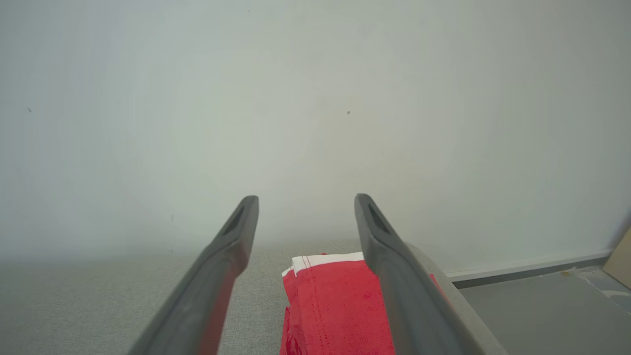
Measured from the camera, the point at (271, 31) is 40.0 cm away.
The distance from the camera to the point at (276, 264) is 40.6 cm.
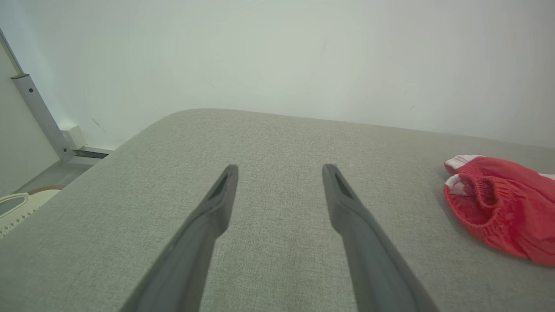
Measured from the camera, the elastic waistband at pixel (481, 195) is 20.8 cm away.
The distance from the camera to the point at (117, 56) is 60.7 cm.
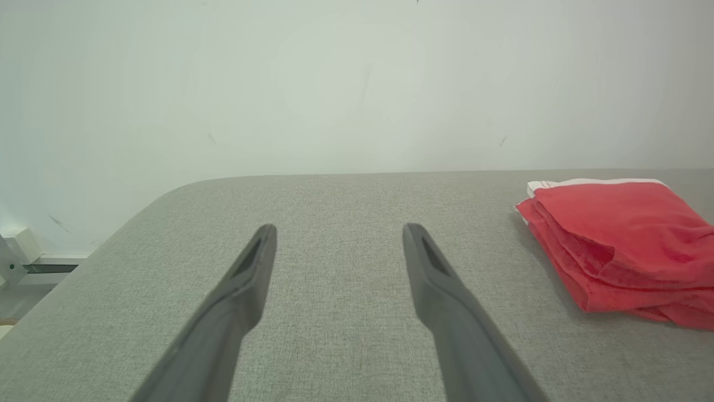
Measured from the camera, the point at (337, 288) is 26.5 cm away.
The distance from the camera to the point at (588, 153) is 65.9 cm.
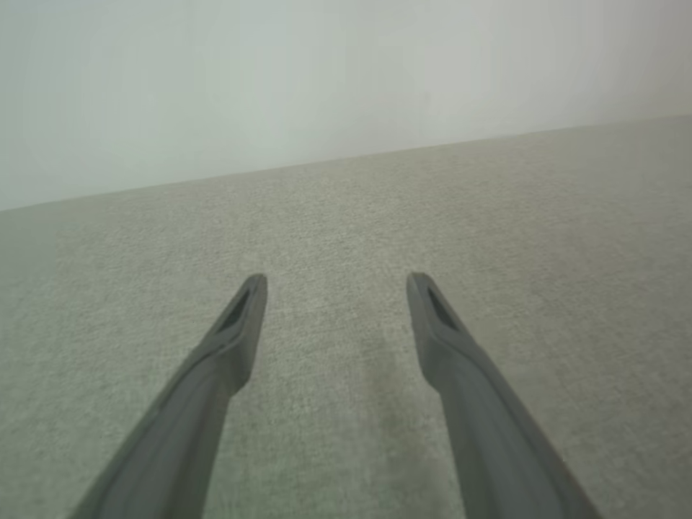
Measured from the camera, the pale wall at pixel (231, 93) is 40.7 cm away.
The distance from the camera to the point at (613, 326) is 15.0 cm.
